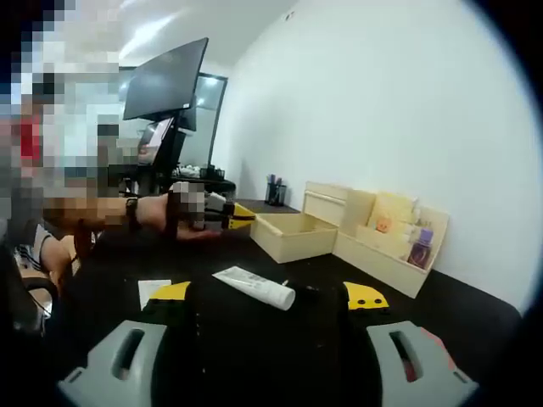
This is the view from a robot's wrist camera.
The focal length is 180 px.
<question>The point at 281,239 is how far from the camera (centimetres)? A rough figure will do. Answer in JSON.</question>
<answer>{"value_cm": 29}</answer>
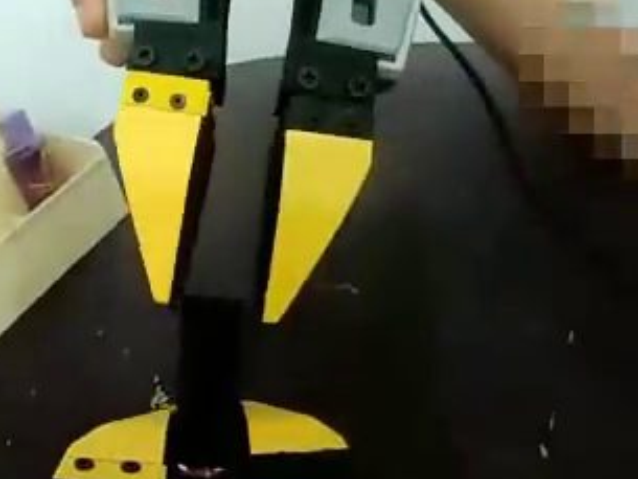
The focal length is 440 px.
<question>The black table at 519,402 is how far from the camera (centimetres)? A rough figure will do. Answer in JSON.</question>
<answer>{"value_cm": 16}</answer>
